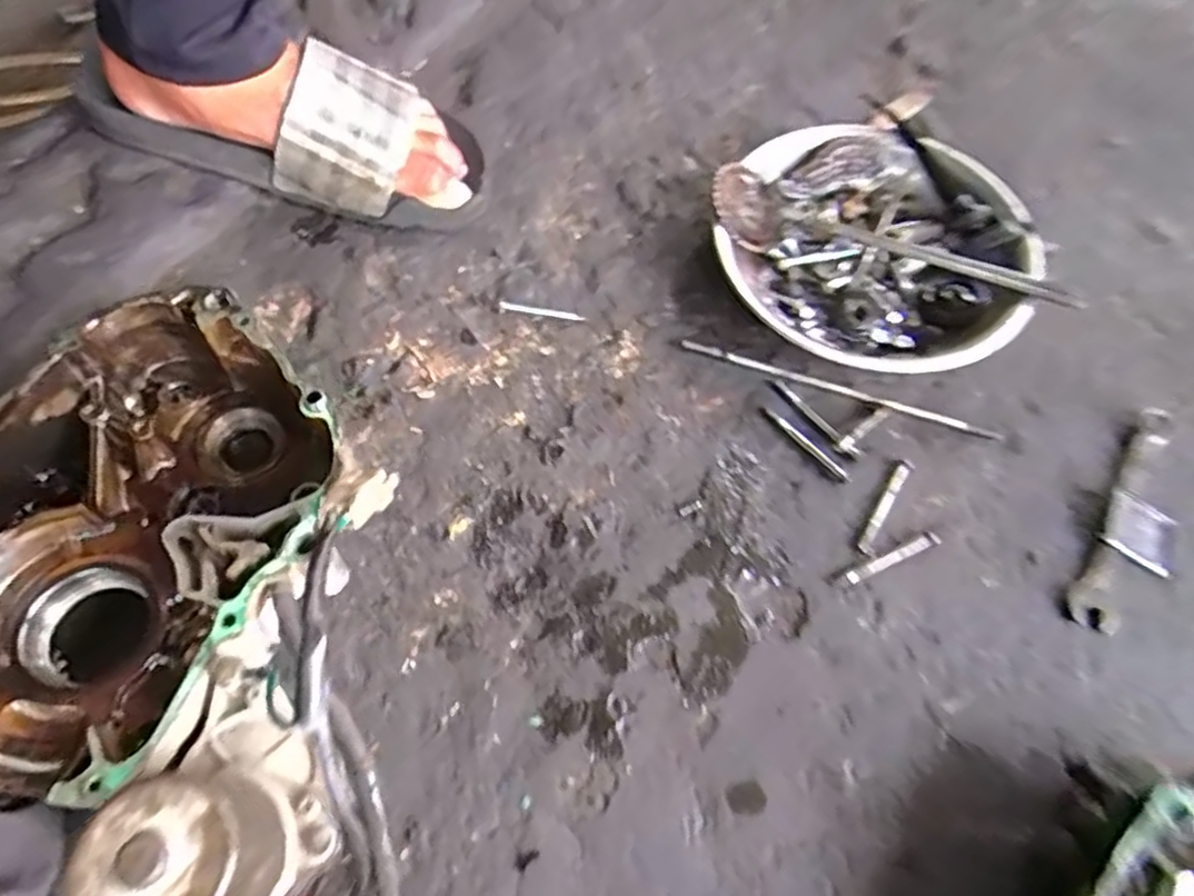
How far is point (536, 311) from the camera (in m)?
0.47
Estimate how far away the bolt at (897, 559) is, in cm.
40.3
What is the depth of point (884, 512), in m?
0.41
